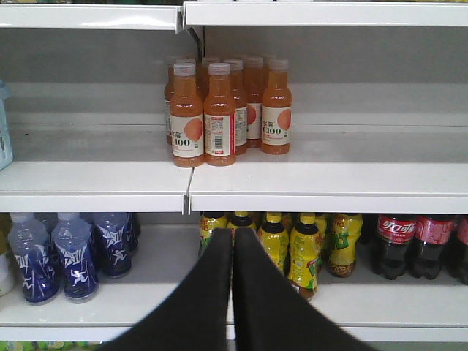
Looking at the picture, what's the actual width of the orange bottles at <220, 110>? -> 6.1 centimetres
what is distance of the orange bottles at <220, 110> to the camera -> 69.2 centimetres
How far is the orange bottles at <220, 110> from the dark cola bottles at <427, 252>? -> 57.7 centimetres
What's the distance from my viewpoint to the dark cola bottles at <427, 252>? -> 83.3 centimetres
